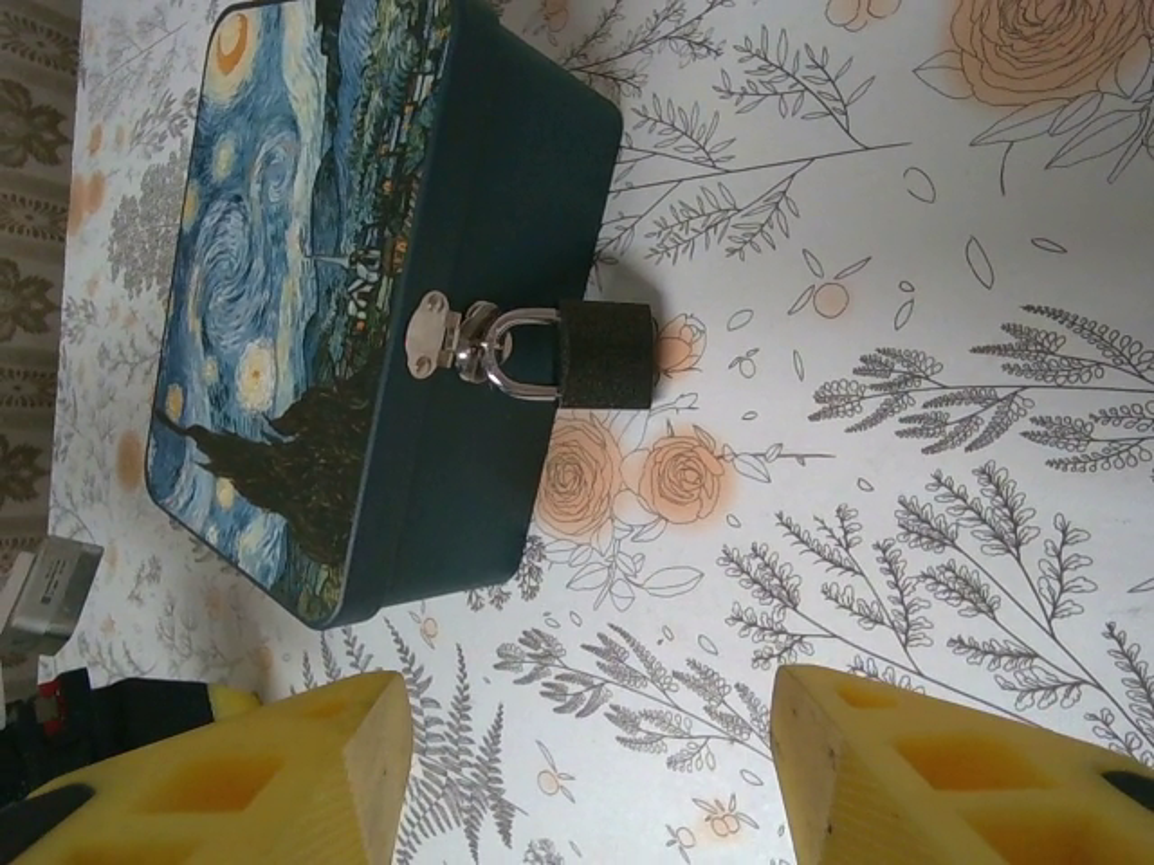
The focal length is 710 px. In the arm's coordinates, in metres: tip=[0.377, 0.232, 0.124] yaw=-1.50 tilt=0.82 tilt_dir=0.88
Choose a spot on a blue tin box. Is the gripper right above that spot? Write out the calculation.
Blue tin box: at (487, 235)
Going straight down, the gripper lands at: (848, 599)
Offset right in the picture ≈ -0.074 m
Offset up in the picture ≈ 0.097 m
Picture right, in the arm's axes = (cos(yaw), sin(yaw)) = (cos(-1.50), sin(-1.50)) = (0.071, -0.997)
Picture up, in the arm's axes = (-sin(yaw), cos(yaw)) = (0.997, 0.071)
Move = offset right × picture right + offset up × picture up = -0.074 × (0.071, -0.997) + 0.097 × (0.997, 0.071) = (0.091, 0.081) m
New position = tip + move = (0.377, 0.232) + (0.091, 0.081) = (0.468, 0.313) m
Distance to move = √(0.091² + 0.081²) = 0.122 m
Lined up (within 0.02 m)? 0.122 ≥ 0.02, so no
